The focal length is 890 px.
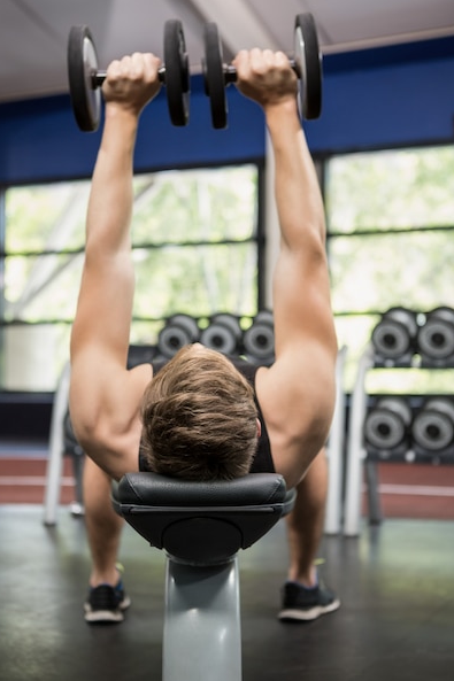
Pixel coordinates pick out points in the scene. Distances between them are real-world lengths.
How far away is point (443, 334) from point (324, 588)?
1.74 m

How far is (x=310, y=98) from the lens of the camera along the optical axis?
1.76 m

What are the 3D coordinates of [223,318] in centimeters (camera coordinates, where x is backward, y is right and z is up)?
(-423, -2, 10)

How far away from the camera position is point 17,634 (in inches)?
80.7

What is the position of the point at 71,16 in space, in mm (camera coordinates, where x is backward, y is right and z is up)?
(-6314, -1098, 2294)

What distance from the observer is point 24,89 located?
7.69 meters

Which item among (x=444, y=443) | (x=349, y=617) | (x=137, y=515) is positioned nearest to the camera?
(x=137, y=515)

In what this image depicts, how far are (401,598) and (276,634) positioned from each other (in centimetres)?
50

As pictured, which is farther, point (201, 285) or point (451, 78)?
point (201, 285)

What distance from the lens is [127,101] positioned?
1624 millimetres

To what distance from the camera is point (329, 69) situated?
6.85 meters

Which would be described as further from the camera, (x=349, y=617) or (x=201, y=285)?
(x=201, y=285)

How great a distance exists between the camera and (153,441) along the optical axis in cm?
131

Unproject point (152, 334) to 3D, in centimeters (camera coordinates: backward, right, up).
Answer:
(-802, -67, 5)

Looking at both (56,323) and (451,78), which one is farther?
(56,323)

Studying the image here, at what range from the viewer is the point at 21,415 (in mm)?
7604

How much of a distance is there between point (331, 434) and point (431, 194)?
5.38 meters

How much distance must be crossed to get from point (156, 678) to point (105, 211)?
92 cm

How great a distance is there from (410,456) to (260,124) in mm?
4089

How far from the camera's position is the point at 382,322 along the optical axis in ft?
12.6

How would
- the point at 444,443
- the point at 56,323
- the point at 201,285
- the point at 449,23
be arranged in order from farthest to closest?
the point at 201,285 → the point at 56,323 → the point at 449,23 → the point at 444,443

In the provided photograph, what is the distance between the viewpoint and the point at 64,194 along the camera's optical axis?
372 inches

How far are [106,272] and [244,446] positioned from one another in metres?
0.39
